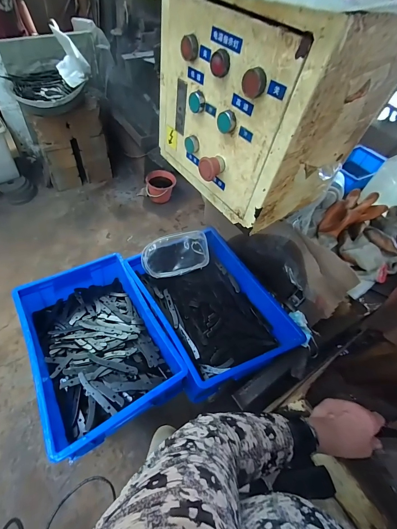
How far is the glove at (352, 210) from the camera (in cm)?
60.5
